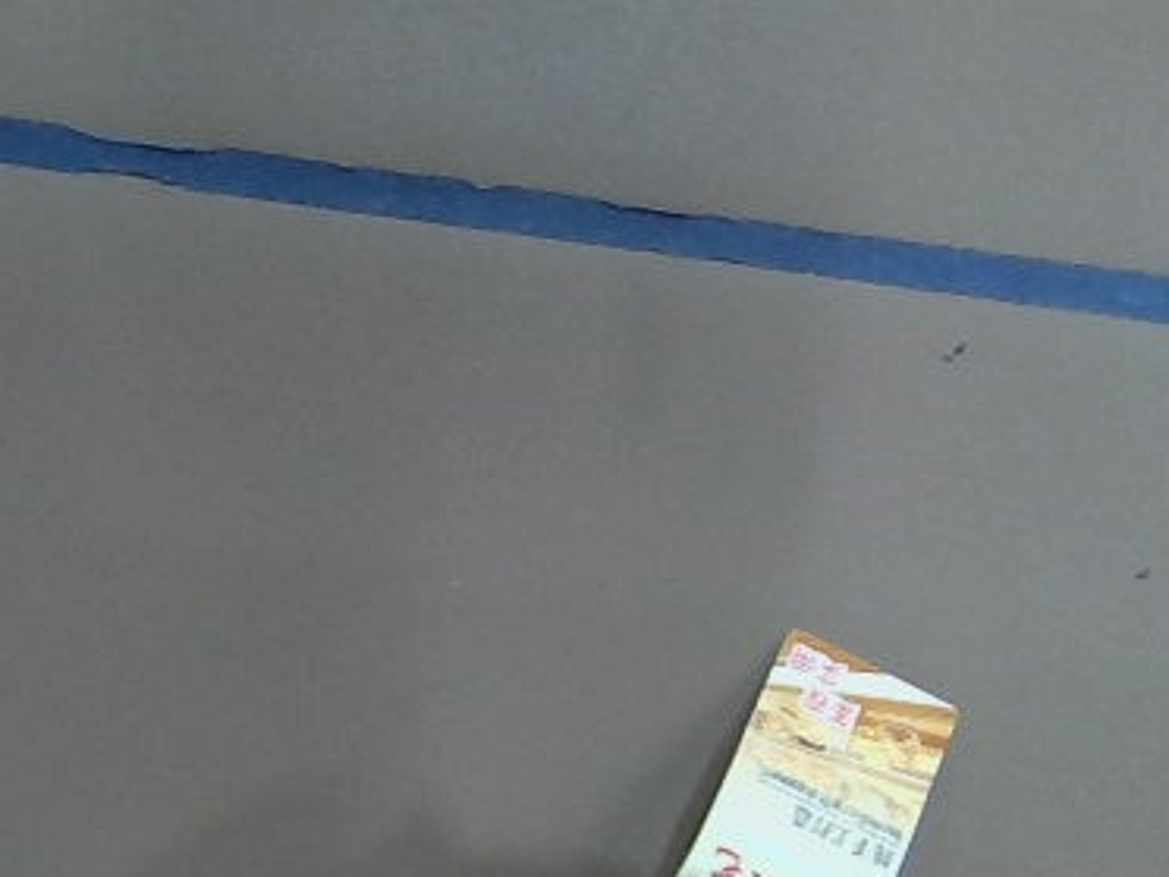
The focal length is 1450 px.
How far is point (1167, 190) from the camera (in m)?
0.32
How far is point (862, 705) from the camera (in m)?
0.32
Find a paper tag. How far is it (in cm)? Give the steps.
Pixel: (790, 869)
Edge pixels: (726, 776), (902, 860)
Size in the image = √((902 - 726)² + (860 - 776)²) = 195 px
Actual size ≈ 4.2 cm
Depth = focal length × actual size / size in the image = 1450 × 4.2 / 195 = 31.2 cm
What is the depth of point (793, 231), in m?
0.32
